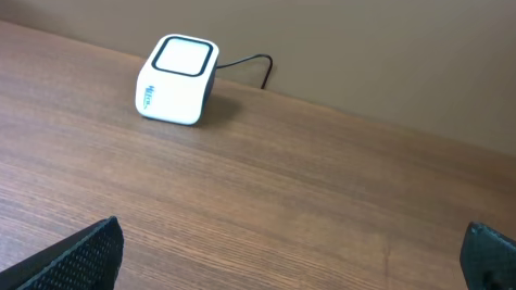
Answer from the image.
Q1. The white barcode scanner seen at (178, 71): left or right of the hand?
A1. left

Q2. Still short of the white barcode scanner seen at (178, 71) after the jaws advance 63 cm straight ahead? Write 1 for yes and 0 for no.
A2. 0

